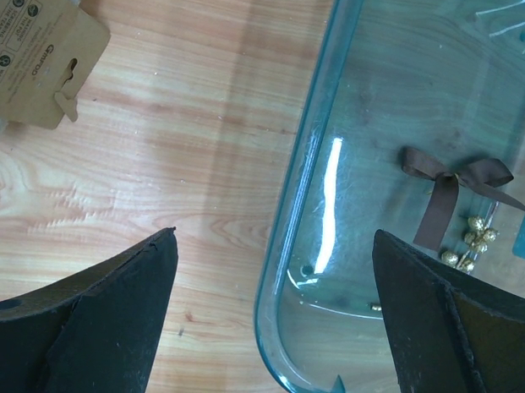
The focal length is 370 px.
which is farther from the gripper fingertips, the cardboard-labelled pack near (8, 46) or the brown bow near (483, 175)? brown bow
Does the glittery gold ball near (475, 221) have to be pushed rightward to align with the gripper, assuming the gripper remains in place? No.
For reaching the cardboard-labelled pack near (8, 46), does the glittery gold ball near (475, 221) go up or down in the picture? up
